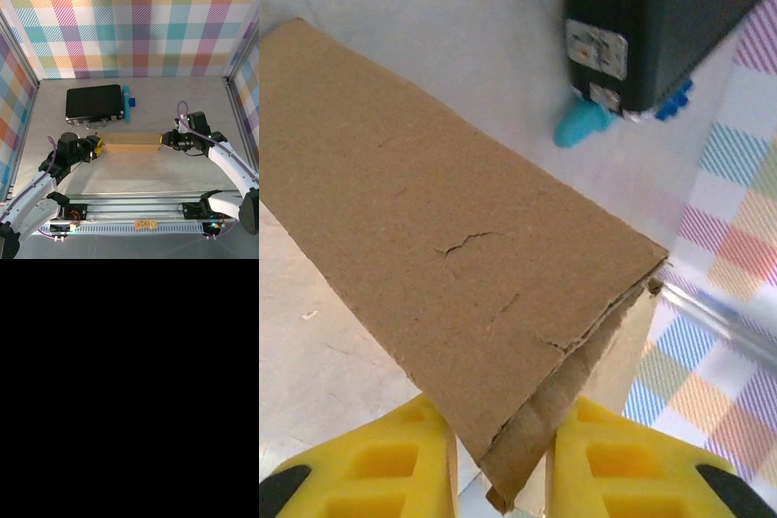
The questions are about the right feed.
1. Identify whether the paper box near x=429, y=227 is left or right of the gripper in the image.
Left.
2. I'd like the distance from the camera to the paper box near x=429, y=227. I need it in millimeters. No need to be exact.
93 mm.
